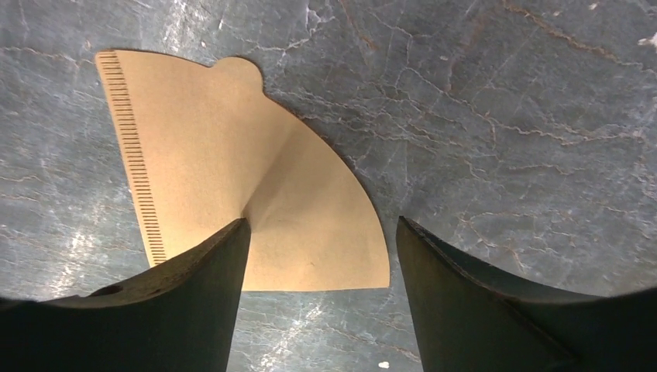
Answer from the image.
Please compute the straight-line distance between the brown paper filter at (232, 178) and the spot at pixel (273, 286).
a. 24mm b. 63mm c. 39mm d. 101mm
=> b
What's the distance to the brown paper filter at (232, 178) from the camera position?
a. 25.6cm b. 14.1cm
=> b
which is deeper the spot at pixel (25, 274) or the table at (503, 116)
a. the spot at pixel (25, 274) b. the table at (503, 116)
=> a
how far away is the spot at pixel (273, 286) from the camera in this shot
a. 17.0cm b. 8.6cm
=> a
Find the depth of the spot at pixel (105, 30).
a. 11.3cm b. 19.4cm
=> a
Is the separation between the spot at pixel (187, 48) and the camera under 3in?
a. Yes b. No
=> b
